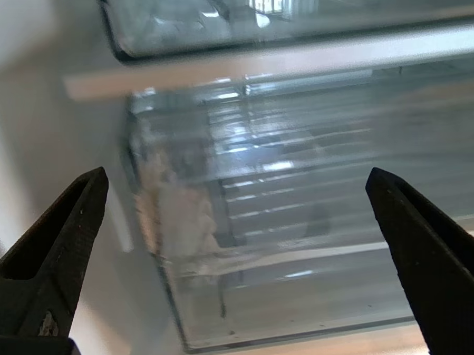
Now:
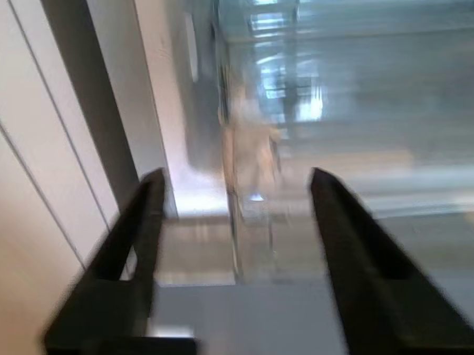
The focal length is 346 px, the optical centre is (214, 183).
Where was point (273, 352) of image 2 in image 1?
out of view
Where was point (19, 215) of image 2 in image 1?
out of view
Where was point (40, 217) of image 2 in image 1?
out of view
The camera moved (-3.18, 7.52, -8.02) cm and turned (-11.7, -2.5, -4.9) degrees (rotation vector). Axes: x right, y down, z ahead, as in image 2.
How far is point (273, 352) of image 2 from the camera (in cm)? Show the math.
Match in image 1: out of view, so can't triangulate
Depth by eye: about 39.1 cm
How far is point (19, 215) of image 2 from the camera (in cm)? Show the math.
Match in image 1: out of view, so can't triangulate
Depth by eye: about 36.0 cm
